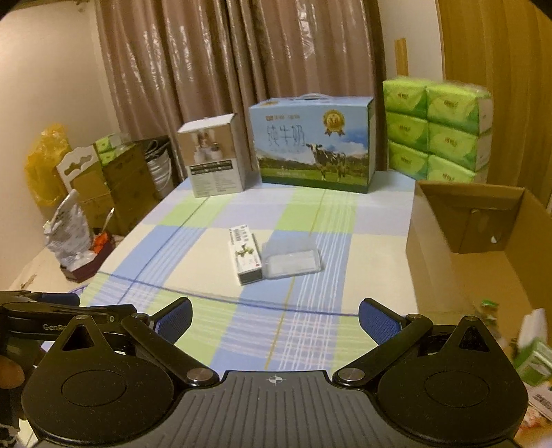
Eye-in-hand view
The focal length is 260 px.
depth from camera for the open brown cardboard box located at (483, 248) Approximately 33.8 centimetres.
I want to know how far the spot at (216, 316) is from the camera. About 34.8 centimetres from the camera.
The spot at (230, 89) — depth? About 127.0 centimetres from the camera.
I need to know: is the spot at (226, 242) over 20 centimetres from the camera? yes
